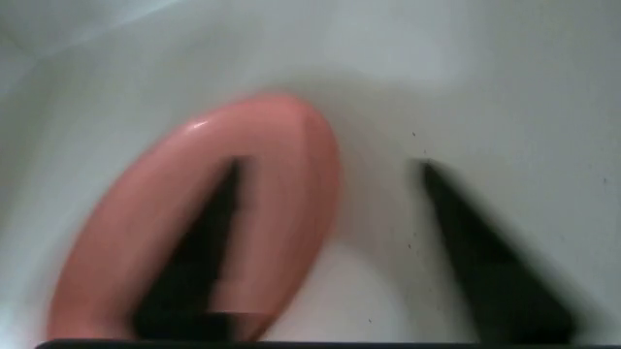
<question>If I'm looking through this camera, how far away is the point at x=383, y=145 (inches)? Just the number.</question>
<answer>6.7</answer>
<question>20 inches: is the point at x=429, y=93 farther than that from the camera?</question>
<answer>No</answer>
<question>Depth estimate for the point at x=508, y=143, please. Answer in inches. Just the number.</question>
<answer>5.6</answer>
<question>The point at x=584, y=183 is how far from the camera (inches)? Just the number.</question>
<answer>4.7</answer>
